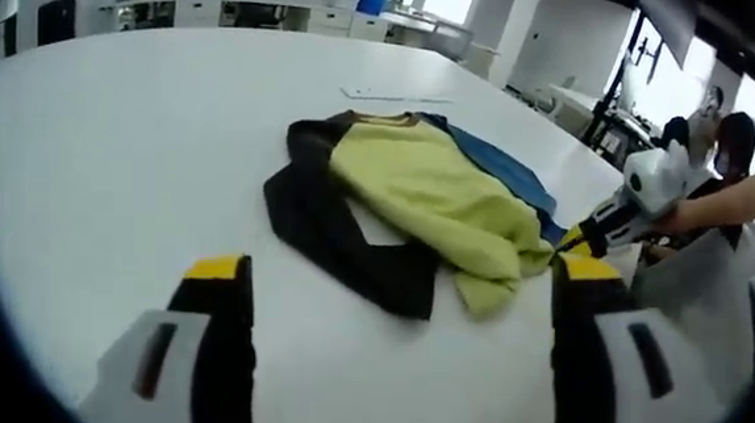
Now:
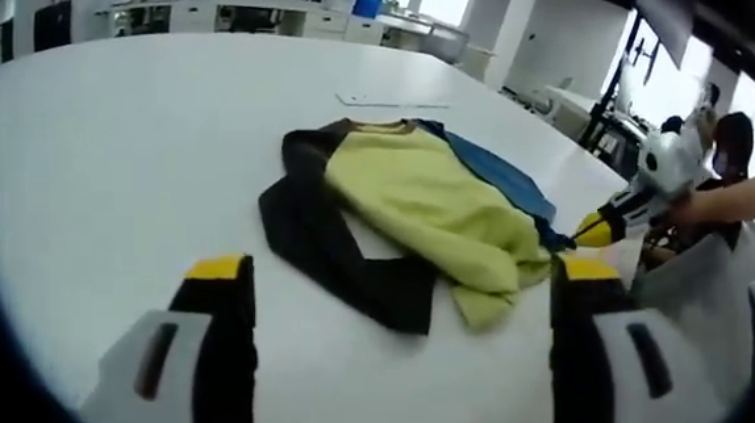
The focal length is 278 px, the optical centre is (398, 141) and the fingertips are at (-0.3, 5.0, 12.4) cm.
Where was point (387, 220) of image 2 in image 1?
[392, 208]
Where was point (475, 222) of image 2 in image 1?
[477, 211]
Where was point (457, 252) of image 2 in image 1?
[459, 240]
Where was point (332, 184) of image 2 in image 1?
[336, 172]
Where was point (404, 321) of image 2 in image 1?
[407, 307]
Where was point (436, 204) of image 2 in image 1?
[439, 194]
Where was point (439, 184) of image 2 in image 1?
[443, 176]
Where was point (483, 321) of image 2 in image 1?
[485, 308]
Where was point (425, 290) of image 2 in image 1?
[427, 277]
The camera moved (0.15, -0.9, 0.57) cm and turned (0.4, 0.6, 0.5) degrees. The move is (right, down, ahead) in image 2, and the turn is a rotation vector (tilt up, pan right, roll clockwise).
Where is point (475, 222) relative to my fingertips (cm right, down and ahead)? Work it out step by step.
In image 1: (477, 211)
Lens distortion: small
With the camera's turn undone = (477, 211) rotated by (-0.4, -0.6, -0.5) degrees = (475, 212)
Disparity in y = 212 - 222 = -10 px
Pixels from centre = 212 - 141 = 71 px
Depth = (focal length * move down - pixels from centre * move ahead) / disparity = (278 * (-0.9) - 71 * 0.57) / (-10) = (-250.2 - 40.47) / (-10) = -290.67 / (-10) = 29.1 cm
Right of the camera ~ 8.5 cm
Down from the camera ~ 9.0 cm
Offset = (right, down, depth) - fingertips = (8.5, 9.0, 29.1) - (-0.3, 5.0, 12.4) = (8.8, 4.0, 16.7) cm
Between the fingers? no
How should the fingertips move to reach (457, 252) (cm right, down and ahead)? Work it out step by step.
In image 1: (459, 240)
Lens distortion: too large to triangulate
Depth ~ 23.2 cm
Right of the camera ~ 5.3 cm
Down from the camera ~ 10.0 cm
Offset = (right, down, depth) - fingertips = (5.3, 10.0, 23.2) - (-0.3, 5.0, 12.4) = (5.6, 5.0, 10.8) cm
Between the fingers? no
